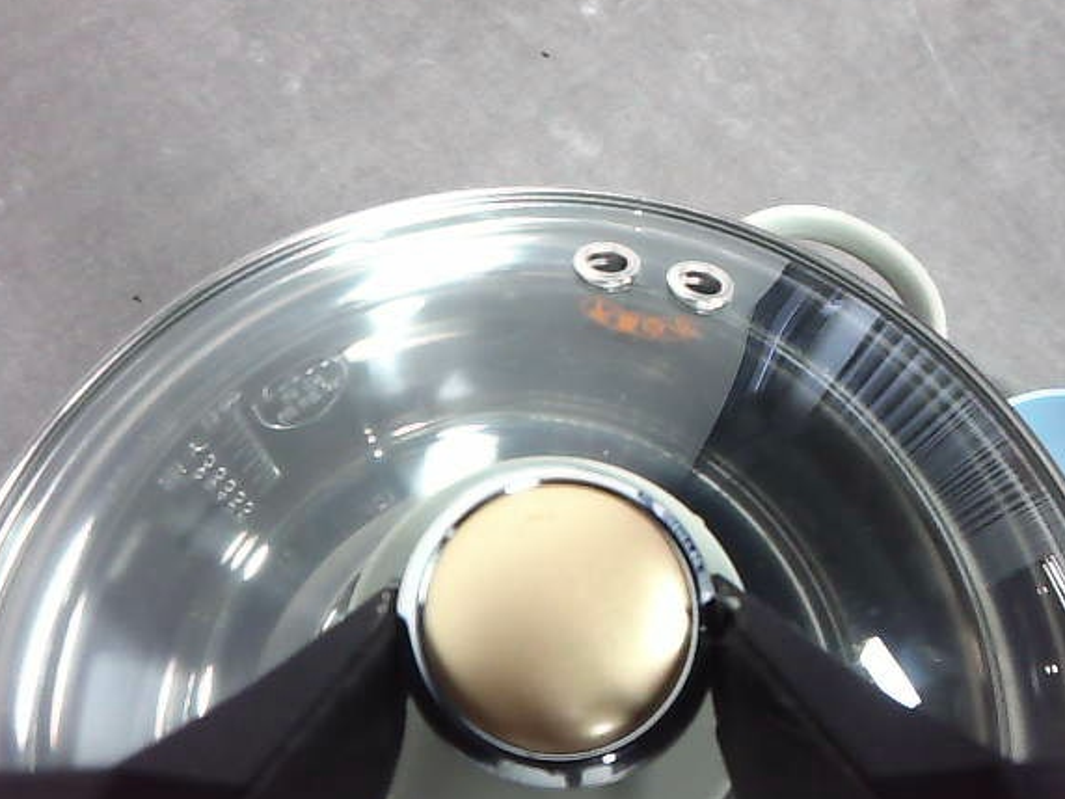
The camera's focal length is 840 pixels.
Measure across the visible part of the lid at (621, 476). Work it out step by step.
True span ~ 22.3 cm
Endpoints: (7, 482), (1052, 472)
Span in pixels = sqrt((1052 - 7)**2 + (482 - 472)**2) = 1045 px
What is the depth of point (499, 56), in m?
0.416
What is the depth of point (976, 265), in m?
0.382
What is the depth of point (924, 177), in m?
0.400
